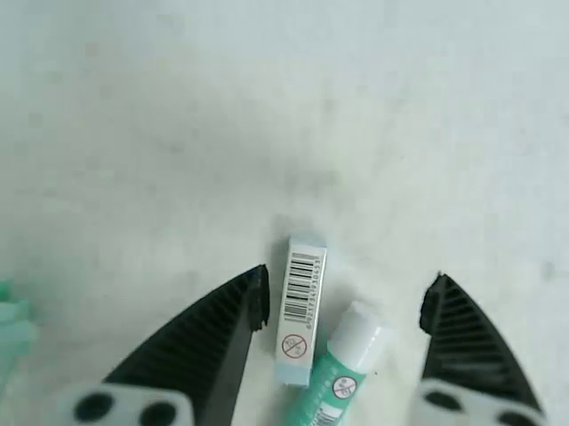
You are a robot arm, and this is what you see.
(1) Are the camera and the spot at <348, 299> separated by more than 28cm? True or false?
Solution: False
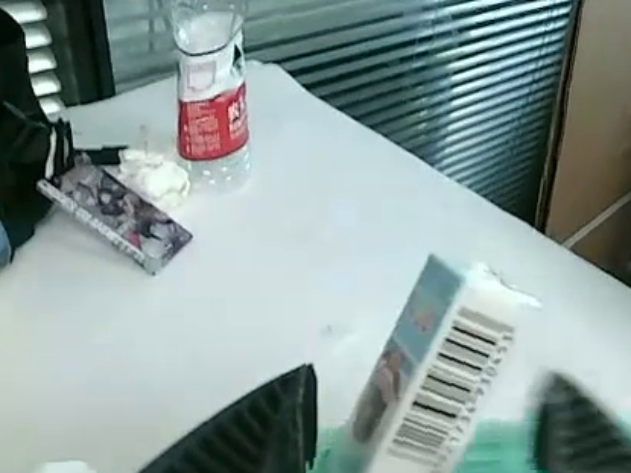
(2) Are the camera and the spot at <329, 315> separated by more than 20cm? True or false?
Solution: True
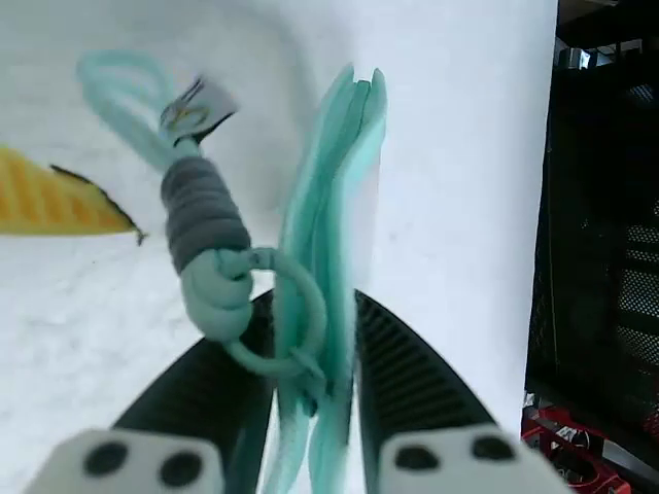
(3) Are the camera and the spot at <285, 265> separated by more than 8cm? True or false?
Solution: True
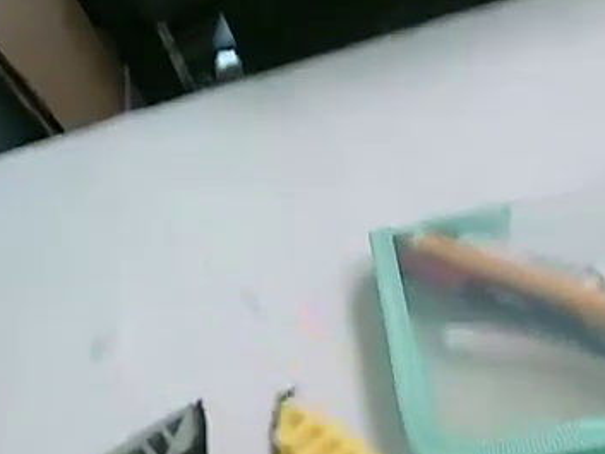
(4) Are the camera and the pouch located at <561, 377> separated by more than 40cm? True or false?
Solution: False
